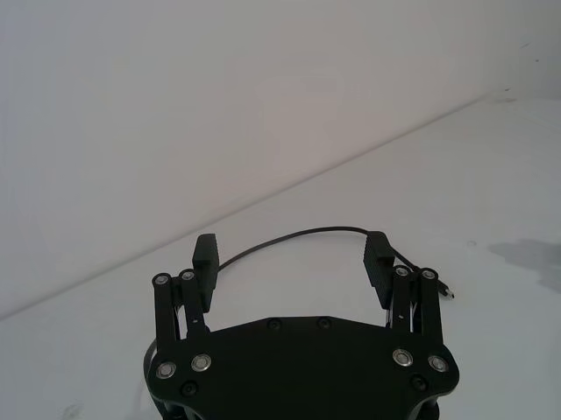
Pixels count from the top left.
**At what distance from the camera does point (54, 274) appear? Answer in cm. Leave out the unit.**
40.6

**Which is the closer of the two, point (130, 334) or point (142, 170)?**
point (130, 334)

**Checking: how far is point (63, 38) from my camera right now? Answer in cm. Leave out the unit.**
33.7

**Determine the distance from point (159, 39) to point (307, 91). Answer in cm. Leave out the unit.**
20.7

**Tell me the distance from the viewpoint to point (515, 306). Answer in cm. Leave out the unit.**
26.9

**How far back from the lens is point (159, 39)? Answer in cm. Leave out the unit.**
37.9

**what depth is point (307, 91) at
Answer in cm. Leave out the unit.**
49.2

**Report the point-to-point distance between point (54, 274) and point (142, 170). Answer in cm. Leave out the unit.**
16.1

